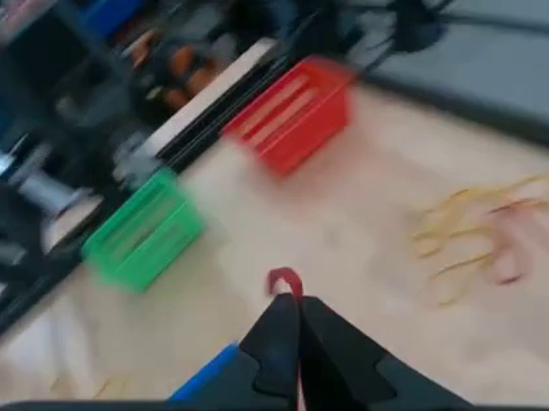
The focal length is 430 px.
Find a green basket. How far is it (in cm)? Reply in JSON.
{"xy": [130, 261], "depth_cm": 51.8}
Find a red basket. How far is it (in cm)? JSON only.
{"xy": [314, 79], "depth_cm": 58.6}
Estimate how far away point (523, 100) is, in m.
1.486
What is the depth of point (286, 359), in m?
0.071
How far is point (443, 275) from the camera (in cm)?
36.3
